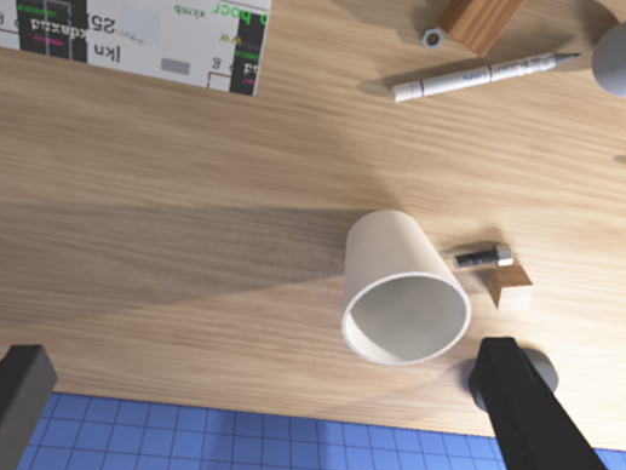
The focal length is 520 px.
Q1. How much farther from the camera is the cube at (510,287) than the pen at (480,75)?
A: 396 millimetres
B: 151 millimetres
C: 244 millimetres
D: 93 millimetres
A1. D

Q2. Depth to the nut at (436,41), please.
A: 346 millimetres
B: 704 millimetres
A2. A

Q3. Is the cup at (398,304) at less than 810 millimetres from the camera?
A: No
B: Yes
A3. B

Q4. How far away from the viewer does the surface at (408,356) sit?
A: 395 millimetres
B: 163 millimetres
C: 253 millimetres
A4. A

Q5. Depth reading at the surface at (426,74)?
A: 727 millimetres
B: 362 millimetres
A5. B

